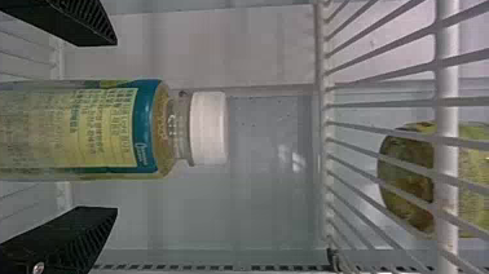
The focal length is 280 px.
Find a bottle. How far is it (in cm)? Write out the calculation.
Location: (76, 129)
Endpoints: (106, 80), (106, 179)
Size in the image = 179 - 80 = 99 px
Real size ≈ 5.0 cm
Depth = focal length * real size / size in the image = 280 * 5.0 / 99 = 14.1 cm
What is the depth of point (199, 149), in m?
0.137
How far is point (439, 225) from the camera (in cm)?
12.9
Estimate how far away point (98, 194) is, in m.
0.321
